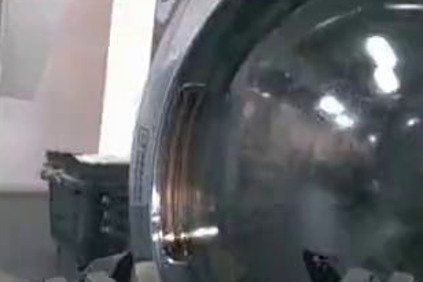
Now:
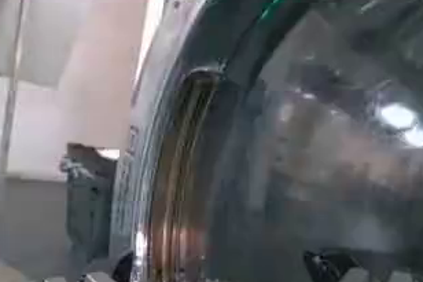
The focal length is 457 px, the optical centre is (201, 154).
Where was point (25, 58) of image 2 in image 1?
[5, 74]
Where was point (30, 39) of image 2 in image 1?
[8, 56]
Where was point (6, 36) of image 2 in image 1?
out of view
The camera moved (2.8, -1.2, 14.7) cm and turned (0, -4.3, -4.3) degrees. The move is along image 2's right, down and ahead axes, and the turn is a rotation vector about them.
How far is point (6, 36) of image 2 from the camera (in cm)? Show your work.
Match in image 1: out of view, so can't triangulate
Depth by eye ≈ 139.5 cm
